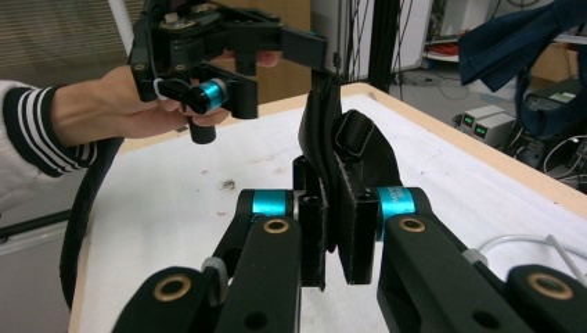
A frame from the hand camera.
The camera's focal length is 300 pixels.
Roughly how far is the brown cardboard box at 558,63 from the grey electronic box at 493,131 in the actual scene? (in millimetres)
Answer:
About 980 mm.
